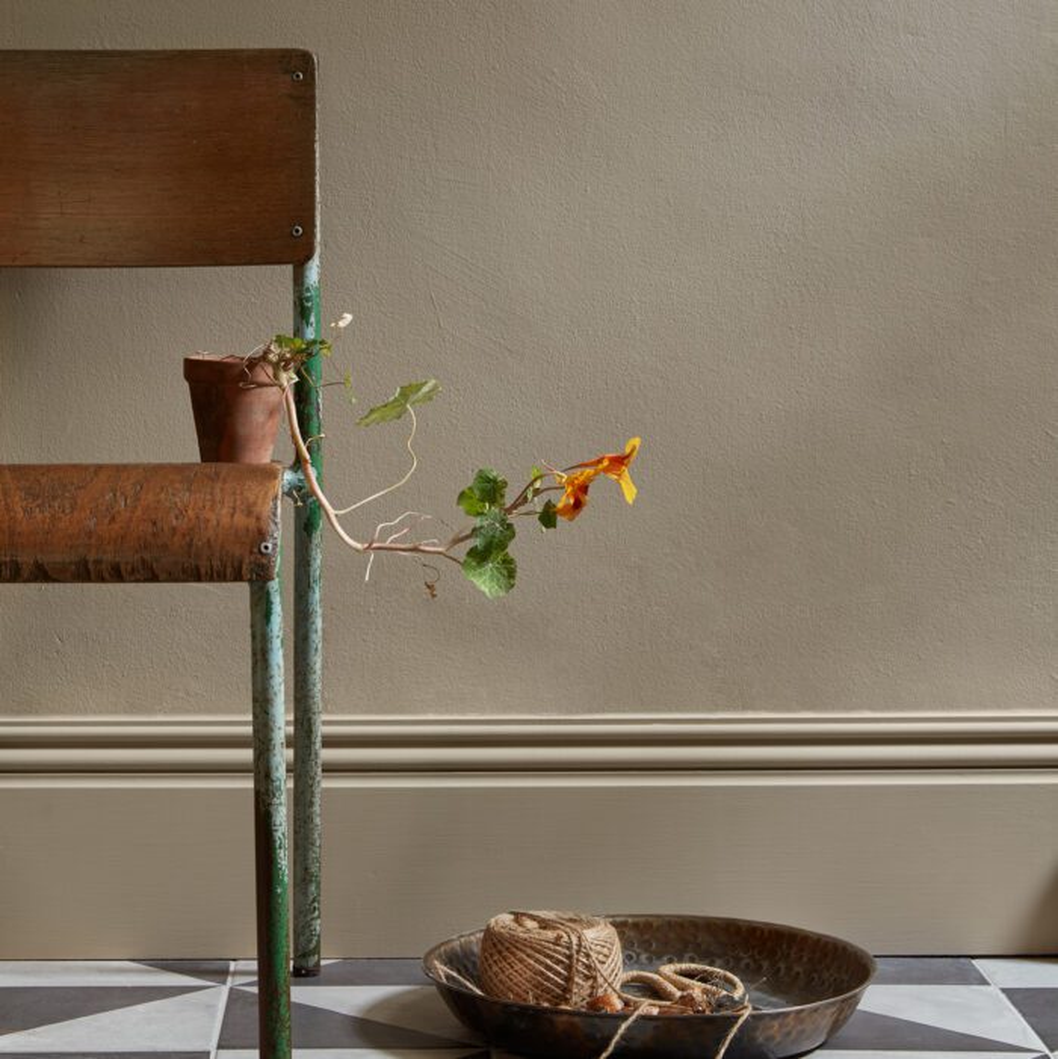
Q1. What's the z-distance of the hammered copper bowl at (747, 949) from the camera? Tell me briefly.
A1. The depth is 1.88 m.

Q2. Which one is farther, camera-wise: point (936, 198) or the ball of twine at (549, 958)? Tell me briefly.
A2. Point (936, 198) sits farther back.

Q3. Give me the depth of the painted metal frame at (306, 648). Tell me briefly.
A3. It's 1.88 m away.

